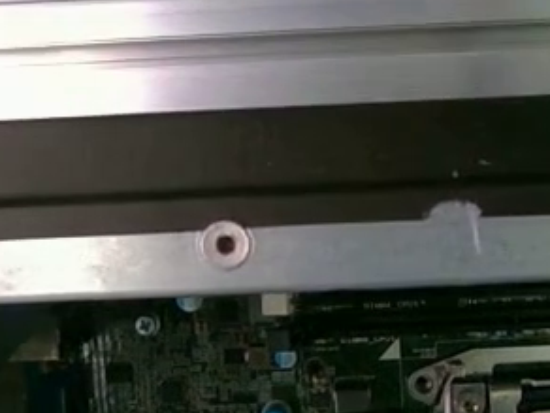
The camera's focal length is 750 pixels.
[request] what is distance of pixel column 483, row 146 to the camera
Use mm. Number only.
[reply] 72
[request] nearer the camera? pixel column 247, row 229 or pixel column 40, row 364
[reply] pixel column 247, row 229
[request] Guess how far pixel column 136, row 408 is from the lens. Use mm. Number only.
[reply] 232
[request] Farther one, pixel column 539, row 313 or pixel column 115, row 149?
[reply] pixel column 539, row 313
